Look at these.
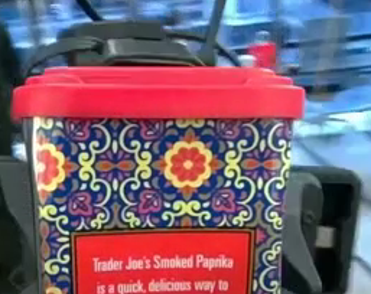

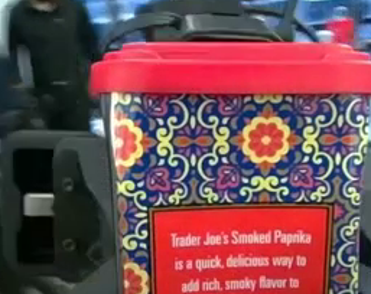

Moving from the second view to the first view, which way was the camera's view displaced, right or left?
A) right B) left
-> A)
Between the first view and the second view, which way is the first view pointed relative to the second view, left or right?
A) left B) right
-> B)
